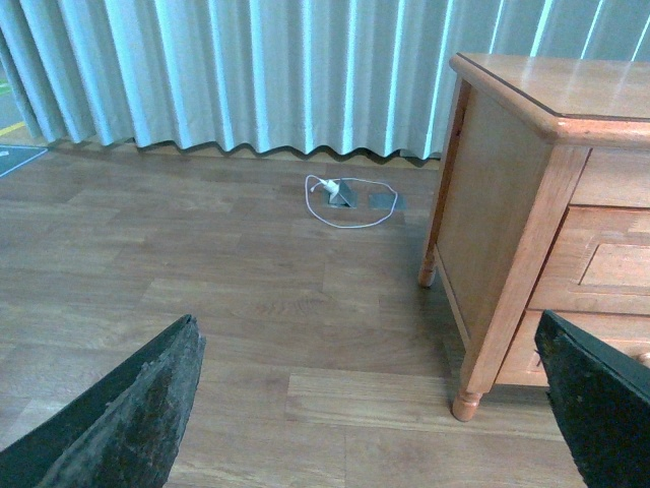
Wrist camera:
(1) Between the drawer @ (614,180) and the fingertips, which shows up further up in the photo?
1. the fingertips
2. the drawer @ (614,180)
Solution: 2
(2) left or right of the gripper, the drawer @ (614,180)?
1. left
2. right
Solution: 2
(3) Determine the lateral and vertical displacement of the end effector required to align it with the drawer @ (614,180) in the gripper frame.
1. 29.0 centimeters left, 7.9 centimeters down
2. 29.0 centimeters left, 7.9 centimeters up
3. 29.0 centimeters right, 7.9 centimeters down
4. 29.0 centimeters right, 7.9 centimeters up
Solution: 3
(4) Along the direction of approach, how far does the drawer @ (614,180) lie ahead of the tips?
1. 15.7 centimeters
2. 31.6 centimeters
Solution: 2
